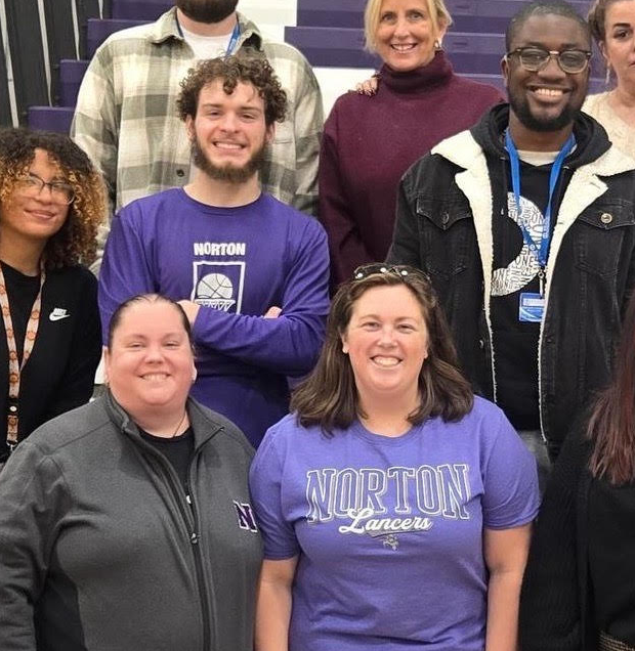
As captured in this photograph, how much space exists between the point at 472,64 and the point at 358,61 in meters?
0.36

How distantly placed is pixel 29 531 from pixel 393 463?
52cm

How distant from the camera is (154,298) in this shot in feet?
5.73

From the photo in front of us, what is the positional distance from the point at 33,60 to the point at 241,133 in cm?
180

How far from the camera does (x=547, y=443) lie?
1.94 m

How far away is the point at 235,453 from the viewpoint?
1.80 meters

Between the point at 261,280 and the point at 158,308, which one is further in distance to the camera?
the point at 261,280

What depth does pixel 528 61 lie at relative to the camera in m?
1.95

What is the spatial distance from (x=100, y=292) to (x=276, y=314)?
0.29 metres

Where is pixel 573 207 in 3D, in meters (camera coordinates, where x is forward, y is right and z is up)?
(1.91, 0.40, 0.19)

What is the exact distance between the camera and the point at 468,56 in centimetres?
382

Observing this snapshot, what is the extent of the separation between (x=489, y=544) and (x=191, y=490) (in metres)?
0.45

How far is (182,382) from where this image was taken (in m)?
1.71

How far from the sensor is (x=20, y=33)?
11.8 feet

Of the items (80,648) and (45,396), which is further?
(45,396)

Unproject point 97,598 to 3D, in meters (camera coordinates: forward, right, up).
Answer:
(1.64, -0.29, -0.36)

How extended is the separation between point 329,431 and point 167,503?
0.27m

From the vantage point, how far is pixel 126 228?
6.78 ft

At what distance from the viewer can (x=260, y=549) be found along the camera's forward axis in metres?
1.75

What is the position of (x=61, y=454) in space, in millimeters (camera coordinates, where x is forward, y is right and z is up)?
(1664, -344, -175)
